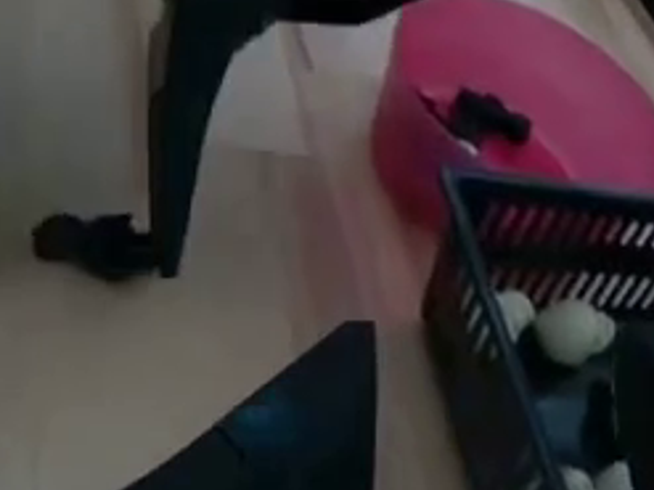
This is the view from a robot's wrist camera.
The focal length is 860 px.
Locate the table nearby with one point.
(x=86, y=403)
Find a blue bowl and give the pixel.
can't see any blue bowl
How far back from the lens is the pink bowl at (x=575, y=67)? No need to be exact. Write numbers in words.
thirty-six centimetres
Camera-to-spot at (x=369, y=160) range? No need to be exact. Write numbers in words.
thirty-two centimetres
Distance of the spot at (x=3, y=268) from camera < 40 centimetres? Return a boolean.
true
